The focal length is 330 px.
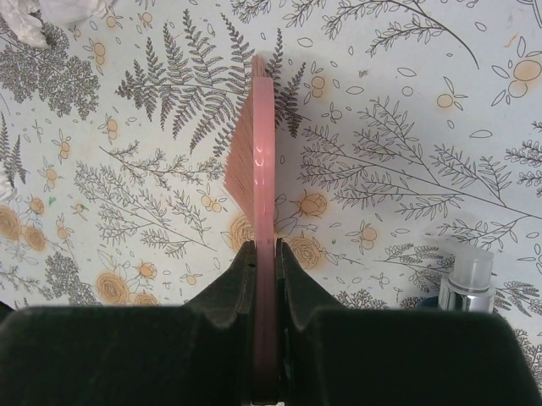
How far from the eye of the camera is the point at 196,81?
0.25m

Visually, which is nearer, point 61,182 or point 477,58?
point 477,58

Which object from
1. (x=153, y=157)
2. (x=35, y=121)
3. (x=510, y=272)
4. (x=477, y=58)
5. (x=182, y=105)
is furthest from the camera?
(x=35, y=121)

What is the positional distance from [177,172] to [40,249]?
202mm

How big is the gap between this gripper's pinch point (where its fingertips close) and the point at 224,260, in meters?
0.14

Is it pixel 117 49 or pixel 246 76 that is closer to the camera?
pixel 246 76

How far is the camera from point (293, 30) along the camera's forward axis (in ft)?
0.71

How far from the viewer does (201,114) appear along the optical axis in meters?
0.25

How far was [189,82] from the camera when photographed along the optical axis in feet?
0.81

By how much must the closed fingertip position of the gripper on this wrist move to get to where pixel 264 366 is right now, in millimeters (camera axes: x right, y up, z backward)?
(-1, -30, 47)

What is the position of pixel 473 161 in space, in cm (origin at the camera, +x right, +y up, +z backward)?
(12.4, 2.7, -20.2)

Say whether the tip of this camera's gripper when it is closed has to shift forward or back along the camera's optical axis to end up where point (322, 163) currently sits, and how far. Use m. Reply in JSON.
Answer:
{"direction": "forward", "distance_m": 0.083}

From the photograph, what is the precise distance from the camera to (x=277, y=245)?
0.444 ft

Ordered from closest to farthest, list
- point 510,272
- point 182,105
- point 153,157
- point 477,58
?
point 477,58
point 510,272
point 182,105
point 153,157

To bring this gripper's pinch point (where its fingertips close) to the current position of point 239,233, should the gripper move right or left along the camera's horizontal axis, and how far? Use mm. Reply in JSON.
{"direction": "left", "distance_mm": 24}

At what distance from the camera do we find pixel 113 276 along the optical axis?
12.88 inches

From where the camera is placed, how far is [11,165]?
0.33m

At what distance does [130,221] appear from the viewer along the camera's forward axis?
0.989 feet

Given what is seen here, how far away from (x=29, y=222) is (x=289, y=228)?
0.28 metres

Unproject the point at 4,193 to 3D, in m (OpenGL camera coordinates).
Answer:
(-0.275, 0.014, -0.339)

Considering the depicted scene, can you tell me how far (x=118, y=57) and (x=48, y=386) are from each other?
288 millimetres

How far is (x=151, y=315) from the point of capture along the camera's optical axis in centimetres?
3.3

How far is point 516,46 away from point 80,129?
32.4 centimetres

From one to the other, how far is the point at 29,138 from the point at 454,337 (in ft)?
1.27

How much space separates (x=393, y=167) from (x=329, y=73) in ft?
0.24

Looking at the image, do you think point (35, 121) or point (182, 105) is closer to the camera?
point (182, 105)

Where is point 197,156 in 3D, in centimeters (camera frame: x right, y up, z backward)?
(-5.8, 3.9, -26.3)
